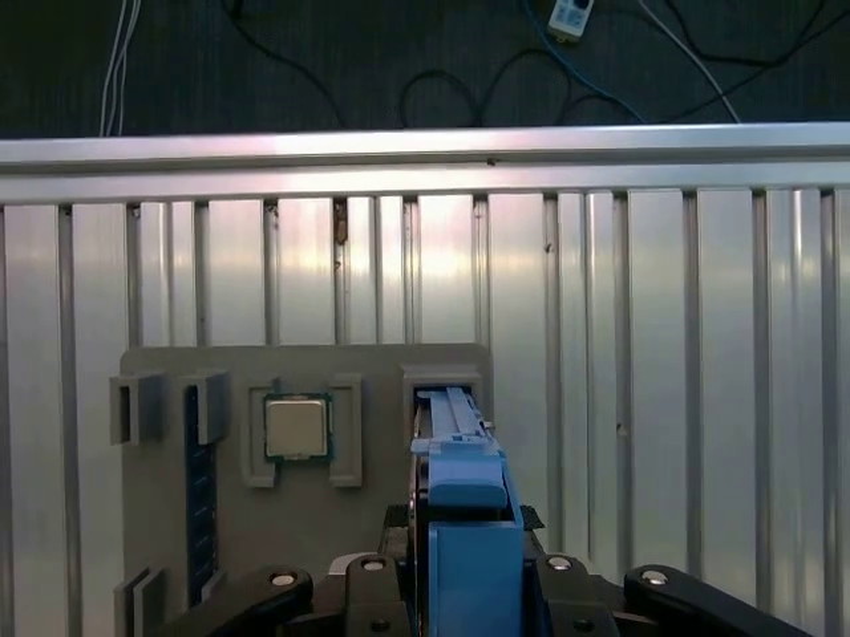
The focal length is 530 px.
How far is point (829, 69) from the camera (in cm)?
113.3
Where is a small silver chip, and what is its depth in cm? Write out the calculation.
Pixel: (296, 418)
Endpoints: (296, 396), (296, 458)
Apparent size = 458 - 396 = 62 px
Actual size ~ 3.3 cm
Distance from the camera = focal length * actual size / apparent size = 530 * 3.3 / 62 = 28.2 cm
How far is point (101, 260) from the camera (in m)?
0.30
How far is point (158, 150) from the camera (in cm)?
29.9
